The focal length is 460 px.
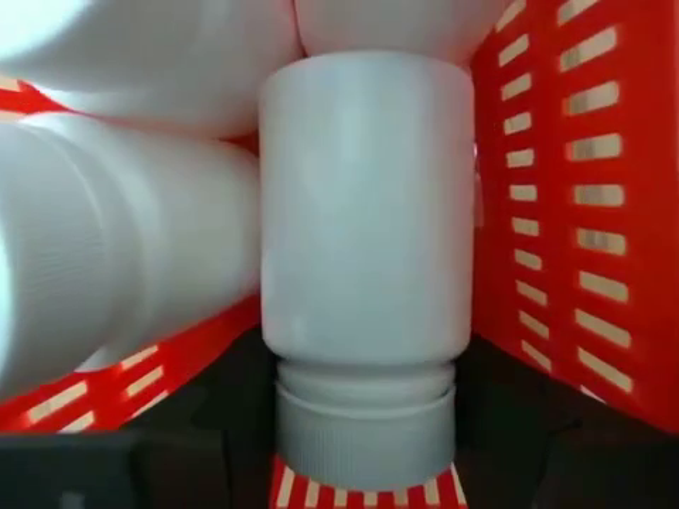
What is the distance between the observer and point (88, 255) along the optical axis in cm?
6.4

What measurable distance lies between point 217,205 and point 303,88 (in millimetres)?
30

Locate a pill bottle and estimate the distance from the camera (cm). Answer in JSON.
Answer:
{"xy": [364, 242], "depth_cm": 7.9}

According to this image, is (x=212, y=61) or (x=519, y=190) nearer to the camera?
(x=212, y=61)

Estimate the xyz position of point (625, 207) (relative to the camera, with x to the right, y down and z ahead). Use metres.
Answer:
(0.053, -0.009, 0.088)

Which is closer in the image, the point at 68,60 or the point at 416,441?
the point at 68,60

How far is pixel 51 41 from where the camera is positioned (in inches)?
2.24

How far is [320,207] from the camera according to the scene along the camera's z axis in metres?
0.081

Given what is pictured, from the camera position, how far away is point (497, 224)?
0.439ft

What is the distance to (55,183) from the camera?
6.2 centimetres

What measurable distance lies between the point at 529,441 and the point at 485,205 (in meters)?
0.084

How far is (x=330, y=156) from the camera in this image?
80 mm

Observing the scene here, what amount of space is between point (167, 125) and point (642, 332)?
0.337 feet

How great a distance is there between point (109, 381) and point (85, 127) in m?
0.079

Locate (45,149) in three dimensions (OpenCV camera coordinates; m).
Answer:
(-0.042, -0.015, 0.063)

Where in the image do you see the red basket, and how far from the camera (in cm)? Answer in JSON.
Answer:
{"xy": [594, 212], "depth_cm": 9.7}

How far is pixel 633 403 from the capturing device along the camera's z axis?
9.1 cm

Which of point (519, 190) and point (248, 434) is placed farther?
point (519, 190)

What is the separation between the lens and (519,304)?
12.8cm
